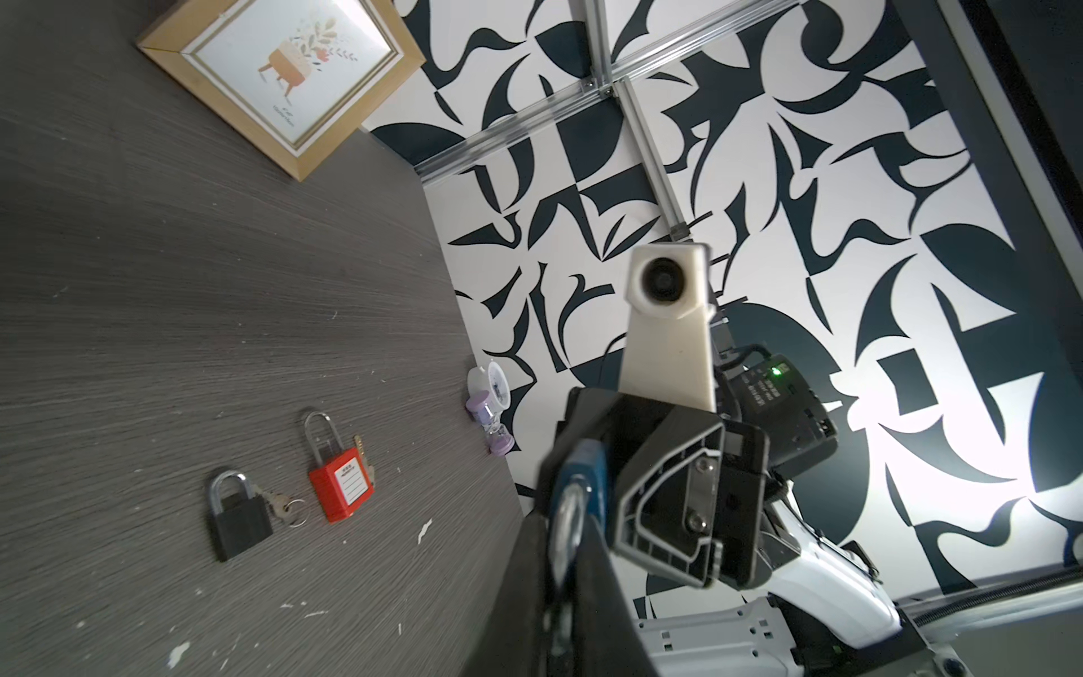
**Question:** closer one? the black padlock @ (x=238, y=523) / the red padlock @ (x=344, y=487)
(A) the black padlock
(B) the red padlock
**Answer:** (A) the black padlock

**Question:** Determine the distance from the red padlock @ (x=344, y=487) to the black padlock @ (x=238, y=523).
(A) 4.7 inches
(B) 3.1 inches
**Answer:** (B) 3.1 inches

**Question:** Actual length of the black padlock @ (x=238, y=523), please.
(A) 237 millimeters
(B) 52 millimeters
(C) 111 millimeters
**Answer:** (B) 52 millimeters

